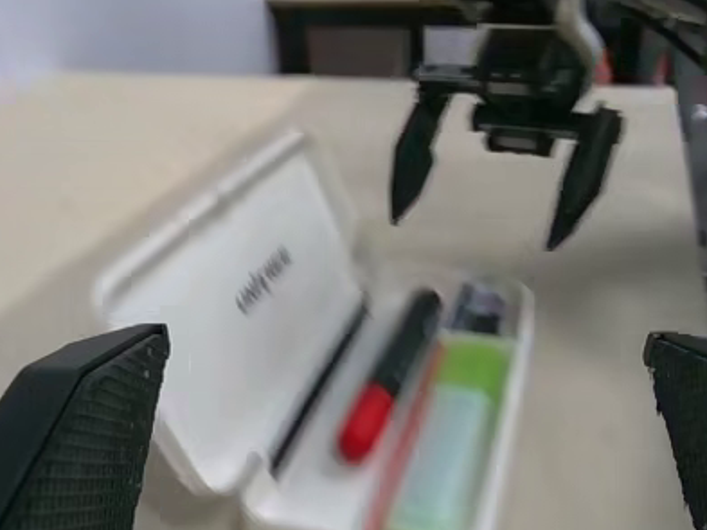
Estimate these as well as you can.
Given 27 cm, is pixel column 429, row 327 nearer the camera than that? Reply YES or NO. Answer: NO
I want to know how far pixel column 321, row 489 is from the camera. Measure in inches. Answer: ~10.2 in
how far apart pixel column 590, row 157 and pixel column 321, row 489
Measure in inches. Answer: ~8.1 in
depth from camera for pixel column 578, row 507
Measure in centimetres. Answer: ~25.0 cm
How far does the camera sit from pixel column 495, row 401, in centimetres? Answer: ~29.9 cm
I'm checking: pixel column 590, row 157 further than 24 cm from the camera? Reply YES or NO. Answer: YES
